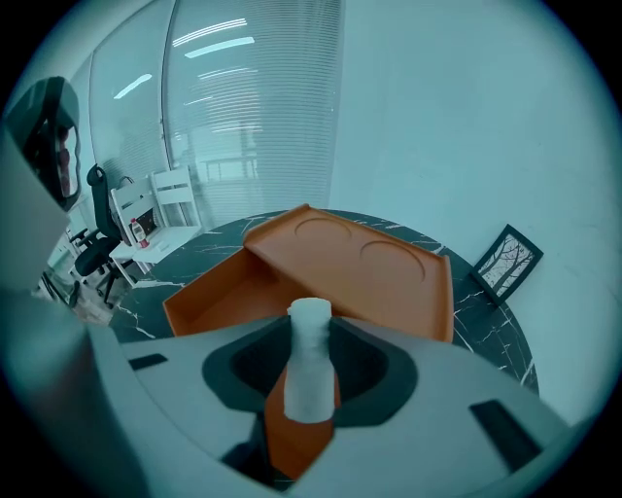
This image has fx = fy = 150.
> The white bottle at (311, 374) or the open box at (224, 293), farther from camera?
the open box
> The point at (423, 295) or the point at (193, 265), farther from camera?
the point at (193, 265)
> The point at (328, 168) or the point at (179, 264), farther from camera?
the point at (328, 168)
> The point at (338, 126) or the point at (179, 225), farther from camera?
the point at (179, 225)
> If I'm looking through this camera, how far away is the point at (267, 142)?
roughly 737 millimeters
